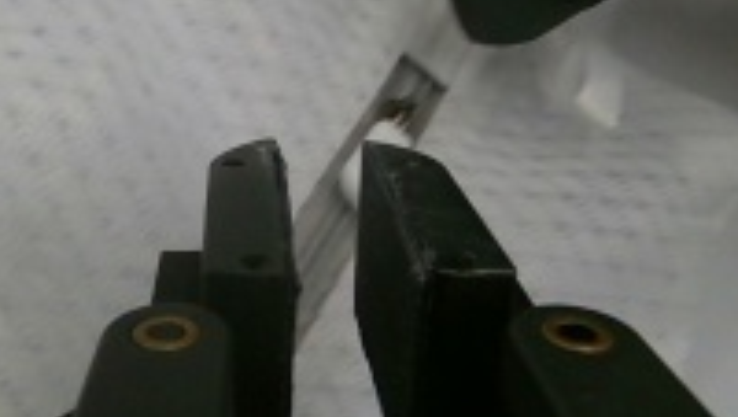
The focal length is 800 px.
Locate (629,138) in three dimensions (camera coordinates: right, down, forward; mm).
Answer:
(56, -15, 187)

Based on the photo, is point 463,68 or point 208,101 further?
point 463,68

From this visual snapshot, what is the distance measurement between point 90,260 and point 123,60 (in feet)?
0.119

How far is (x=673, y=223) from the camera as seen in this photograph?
0.187 m

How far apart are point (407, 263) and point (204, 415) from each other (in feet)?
0.096

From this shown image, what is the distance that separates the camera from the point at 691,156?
0.632 ft

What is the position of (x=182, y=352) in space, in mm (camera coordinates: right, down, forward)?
(-16, 13, 68)

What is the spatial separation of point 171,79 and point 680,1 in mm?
146

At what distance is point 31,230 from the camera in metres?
0.116

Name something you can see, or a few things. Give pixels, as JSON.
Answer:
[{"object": "strip", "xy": [370, 134]}]

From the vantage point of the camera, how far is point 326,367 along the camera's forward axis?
0.130m

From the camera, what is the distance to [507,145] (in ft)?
0.559

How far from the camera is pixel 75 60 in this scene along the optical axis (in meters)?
0.128

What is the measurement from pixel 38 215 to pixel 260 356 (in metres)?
0.056

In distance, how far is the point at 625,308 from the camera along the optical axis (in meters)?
0.170

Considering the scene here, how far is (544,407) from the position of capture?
0.068 metres

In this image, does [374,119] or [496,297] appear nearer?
[496,297]

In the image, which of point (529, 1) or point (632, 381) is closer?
point (632, 381)
